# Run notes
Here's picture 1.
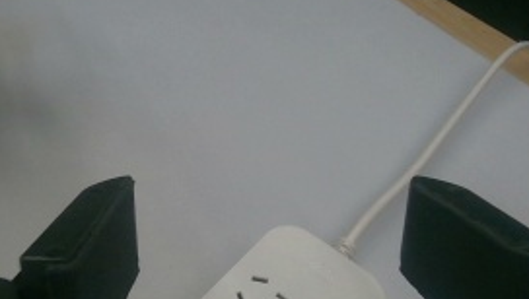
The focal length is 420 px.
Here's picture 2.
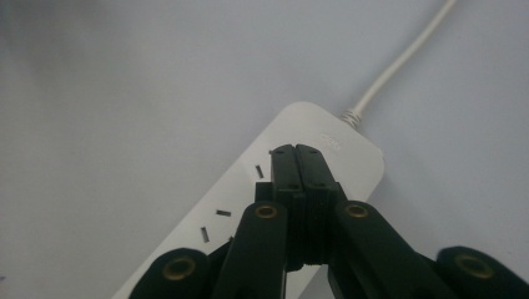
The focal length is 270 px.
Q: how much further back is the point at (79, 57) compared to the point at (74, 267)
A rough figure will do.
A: ~0.05 meters
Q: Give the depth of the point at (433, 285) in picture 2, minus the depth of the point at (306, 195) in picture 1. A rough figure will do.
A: -0.24 meters
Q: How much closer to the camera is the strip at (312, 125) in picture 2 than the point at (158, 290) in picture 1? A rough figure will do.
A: 0.06 meters
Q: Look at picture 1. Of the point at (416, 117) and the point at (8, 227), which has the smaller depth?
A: the point at (8, 227)
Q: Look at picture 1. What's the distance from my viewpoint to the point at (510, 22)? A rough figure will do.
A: ~1.76 meters
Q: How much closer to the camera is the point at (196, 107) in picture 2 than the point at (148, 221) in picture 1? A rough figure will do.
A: 0.05 meters
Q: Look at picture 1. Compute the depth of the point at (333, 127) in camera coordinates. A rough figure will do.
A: ~0.34 meters
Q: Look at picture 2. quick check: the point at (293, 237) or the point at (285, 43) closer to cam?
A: the point at (293, 237)
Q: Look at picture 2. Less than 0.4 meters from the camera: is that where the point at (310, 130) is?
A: yep
